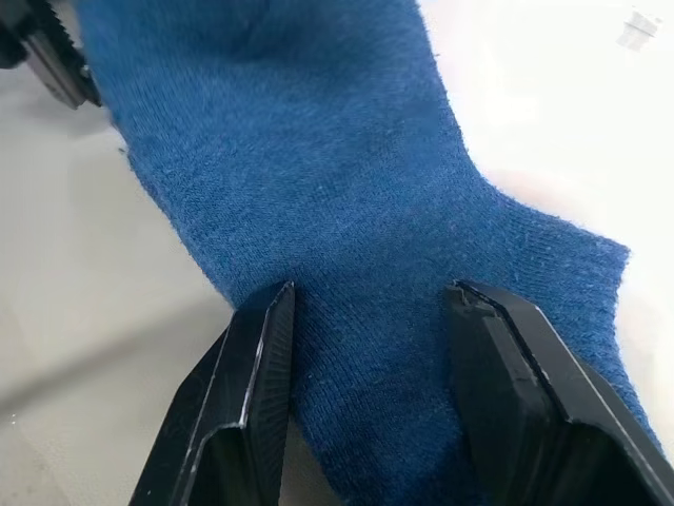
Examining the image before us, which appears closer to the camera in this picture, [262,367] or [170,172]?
[262,367]

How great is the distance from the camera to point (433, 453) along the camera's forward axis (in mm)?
81

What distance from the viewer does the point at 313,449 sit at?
0.277 ft

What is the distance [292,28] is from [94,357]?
10.1 centimetres

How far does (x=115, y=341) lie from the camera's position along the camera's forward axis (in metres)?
0.099

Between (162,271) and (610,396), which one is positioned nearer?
(610,396)

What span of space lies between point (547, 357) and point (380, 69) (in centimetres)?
9.1

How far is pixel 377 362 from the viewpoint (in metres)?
0.090

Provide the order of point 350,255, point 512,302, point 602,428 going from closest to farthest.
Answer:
1. point 602,428
2. point 512,302
3. point 350,255

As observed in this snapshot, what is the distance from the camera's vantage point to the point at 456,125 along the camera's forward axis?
11.9 cm

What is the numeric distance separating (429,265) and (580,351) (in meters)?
0.039

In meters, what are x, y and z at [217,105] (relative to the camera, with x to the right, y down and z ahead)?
(-0.031, -0.039, 0.111)

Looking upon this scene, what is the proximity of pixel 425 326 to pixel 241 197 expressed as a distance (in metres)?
0.054

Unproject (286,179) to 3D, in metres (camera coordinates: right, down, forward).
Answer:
(-0.012, -0.019, 0.106)

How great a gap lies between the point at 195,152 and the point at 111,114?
27 mm

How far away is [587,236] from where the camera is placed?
104 mm

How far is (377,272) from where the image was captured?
0.100m

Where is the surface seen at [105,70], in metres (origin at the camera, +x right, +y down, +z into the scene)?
(-0.060, -0.048, 0.108)

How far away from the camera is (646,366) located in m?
0.106

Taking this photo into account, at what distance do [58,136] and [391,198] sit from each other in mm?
110

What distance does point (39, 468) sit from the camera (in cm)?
8.4

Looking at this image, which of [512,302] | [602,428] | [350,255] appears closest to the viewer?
[602,428]
